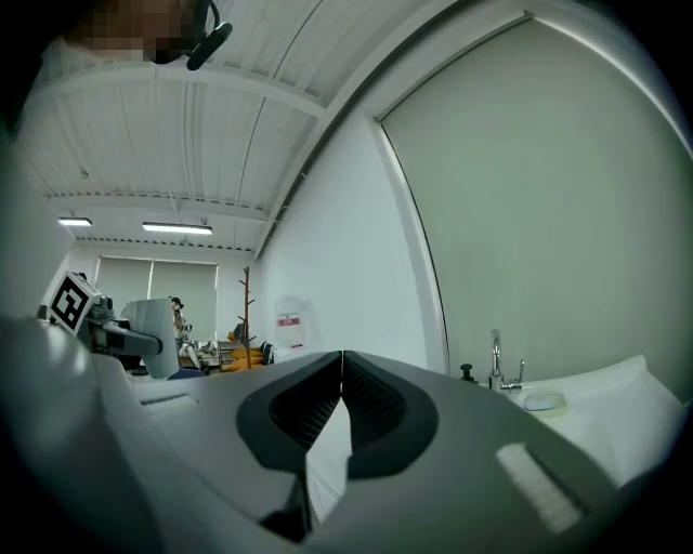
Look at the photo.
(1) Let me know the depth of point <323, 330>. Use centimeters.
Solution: About 131.0 cm from the camera.
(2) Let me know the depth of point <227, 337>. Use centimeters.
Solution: About 340.7 cm from the camera.
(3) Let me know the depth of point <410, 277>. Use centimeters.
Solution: About 69.6 cm from the camera.
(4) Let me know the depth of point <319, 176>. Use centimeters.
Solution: About 157.2 cm from the camera.
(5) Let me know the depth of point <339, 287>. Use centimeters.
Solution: About 116.1 cm from the camera.
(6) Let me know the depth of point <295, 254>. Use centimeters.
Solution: About 196.9 cm from the camera.
